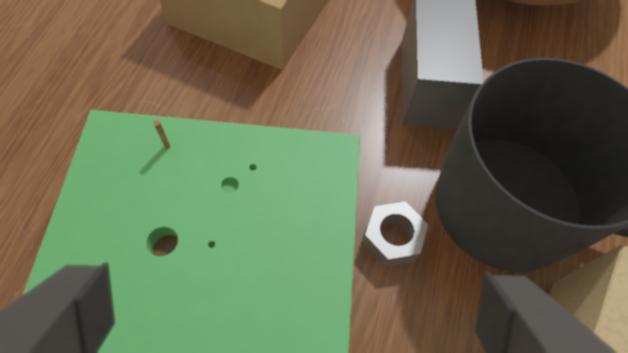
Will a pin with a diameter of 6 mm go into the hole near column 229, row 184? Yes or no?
yes
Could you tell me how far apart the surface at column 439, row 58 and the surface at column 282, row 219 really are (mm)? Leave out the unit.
136
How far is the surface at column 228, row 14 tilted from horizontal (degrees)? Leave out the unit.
90
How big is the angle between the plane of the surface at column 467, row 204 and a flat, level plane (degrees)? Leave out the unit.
88
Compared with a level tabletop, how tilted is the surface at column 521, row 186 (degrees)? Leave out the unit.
0
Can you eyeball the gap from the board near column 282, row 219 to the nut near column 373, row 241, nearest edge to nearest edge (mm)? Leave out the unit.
6
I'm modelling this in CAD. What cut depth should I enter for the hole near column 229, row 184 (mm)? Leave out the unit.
5
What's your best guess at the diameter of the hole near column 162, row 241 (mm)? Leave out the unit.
18
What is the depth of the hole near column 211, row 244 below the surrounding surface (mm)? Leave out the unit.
5
